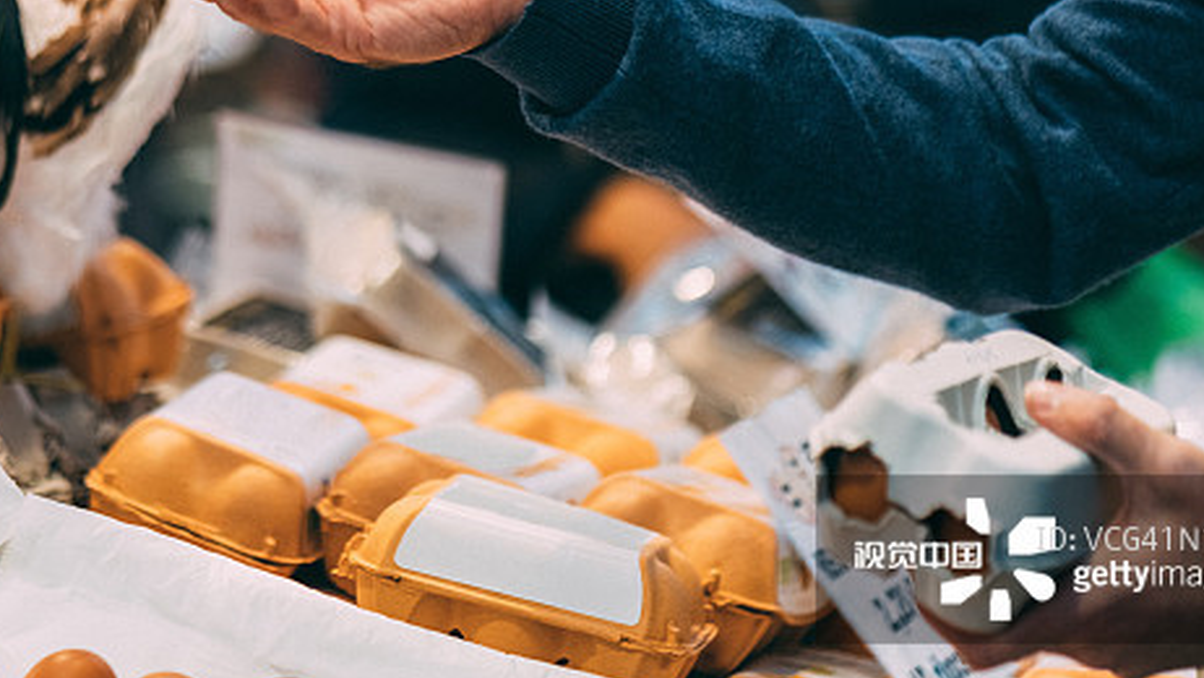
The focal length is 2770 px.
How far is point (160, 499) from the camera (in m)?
1.250
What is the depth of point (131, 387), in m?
1.420
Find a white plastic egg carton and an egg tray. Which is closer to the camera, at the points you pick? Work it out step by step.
White plastic egg carton: at (973, 468), depth ≈ 100.4 cm
Egg tray: at (535, 580), depth ≈ 115.1 cm
Depths: 100.4 < 115.1
Answer: white plastic egg carton
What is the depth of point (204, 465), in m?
1.253
